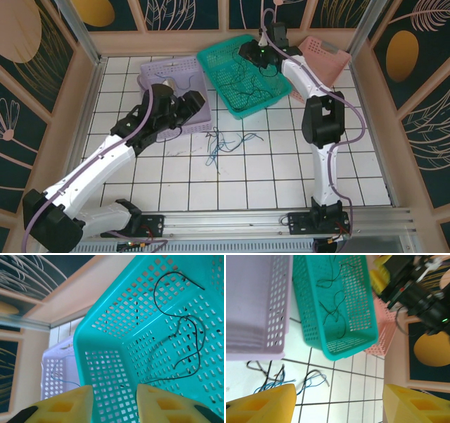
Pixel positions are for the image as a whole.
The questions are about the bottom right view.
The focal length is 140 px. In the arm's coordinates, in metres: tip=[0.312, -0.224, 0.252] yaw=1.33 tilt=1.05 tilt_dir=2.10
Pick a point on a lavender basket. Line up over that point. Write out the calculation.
Lavender basket: pixel (279, 308)
Going straight down, the gripper lands at: (232, 374)
Gap right in the picture ≈ 0.044 m
Gap up in the picture ≈ 0.123 m
Picture right, in the arm's axes = (cos(yaw), sin(yaw)) = (cos(1.33), sin(1.33)) = (0.238, 0.971)
Picture up, in the arm's axes = (-sin(yaw), cos(yaw)) = (-0.971, 0.238)
Move = gap right × picture right + gap up × picture up = 0.044 × (0.238, 0.971) + 0.123 × (-0.971, 0.238) = (-0.109, 0.072) m
Target = tip + move = (0.312, -0.224) + (-0.109, 0.072) = (0.203, -0.152) m
Length of the move = √((-0.109)² + 0.072²) = 0.131 m
Lined up before the move (within 0.02 m)? 0.131 ≥ 0.02, so no
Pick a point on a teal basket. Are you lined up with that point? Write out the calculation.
Teal basket: pixel (341, 346)
Going straight down, the gripper lands at: (232, 374)
Gap right in the picture ≈ 0.213 m
Gap up in the picture ≈ 0.066 m
Picture right, in the arm's axes = (cos(yaw), sin(yaw)) = (cos(1.33), sin(1.33)) = (0.238, 0.971)
Picture up, in the arm's axes = (-sin(yaw), cos(yaw)) = (-0.971, 0.238)
Move = gap right × picture right + gap up × picture up = 0.213 × (0.238, 0.971) + 0.066 × (-0.971, 0.238) = (-0.013, 0.223) m
Target = tip + move = (0.312, -0.224) + (-0.013, 0.223) = (0.299, -0.001) m
Length of the move = √((-0.013)² + 0.223²) = 0.223 m
Lined up (within 0.02 m)? 0.223 ≥ 0.02, so no
